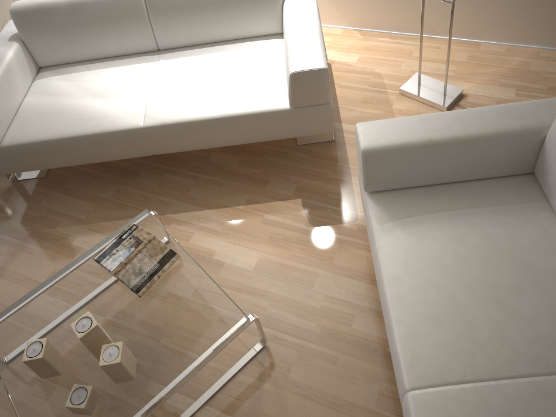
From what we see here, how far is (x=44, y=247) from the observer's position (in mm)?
2490

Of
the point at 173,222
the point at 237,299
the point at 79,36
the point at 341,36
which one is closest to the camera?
the point at 237,299

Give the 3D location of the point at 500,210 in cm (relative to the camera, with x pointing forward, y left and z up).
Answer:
(177, -76, -1)

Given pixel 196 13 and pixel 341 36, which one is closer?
pixel 196 13

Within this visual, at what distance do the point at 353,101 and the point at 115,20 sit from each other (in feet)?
4.45

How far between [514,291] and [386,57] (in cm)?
184

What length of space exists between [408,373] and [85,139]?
1723 millimetres

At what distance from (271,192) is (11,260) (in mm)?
1255

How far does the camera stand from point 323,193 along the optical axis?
2440 mm

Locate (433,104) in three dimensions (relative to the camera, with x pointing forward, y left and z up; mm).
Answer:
(2671, -829, 548)

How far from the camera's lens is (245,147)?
107 inches

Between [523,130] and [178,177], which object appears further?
[178,177]

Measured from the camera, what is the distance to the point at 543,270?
5.29 feet

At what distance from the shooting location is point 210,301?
1.89m

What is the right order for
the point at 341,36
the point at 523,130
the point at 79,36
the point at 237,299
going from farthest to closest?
the point at 341,36
the point at 79,36
the point at 237,299
the point at 523,130

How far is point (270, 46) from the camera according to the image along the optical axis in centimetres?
258

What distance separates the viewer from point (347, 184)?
8.05 ft

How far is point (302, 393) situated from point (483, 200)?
0.92 metres

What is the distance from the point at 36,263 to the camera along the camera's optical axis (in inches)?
96.1

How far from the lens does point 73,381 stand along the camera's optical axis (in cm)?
179

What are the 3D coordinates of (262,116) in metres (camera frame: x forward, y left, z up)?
(2.31, 0.07, 0.42)

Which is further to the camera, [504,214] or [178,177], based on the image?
[178,177]

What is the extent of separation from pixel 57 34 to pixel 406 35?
206cm
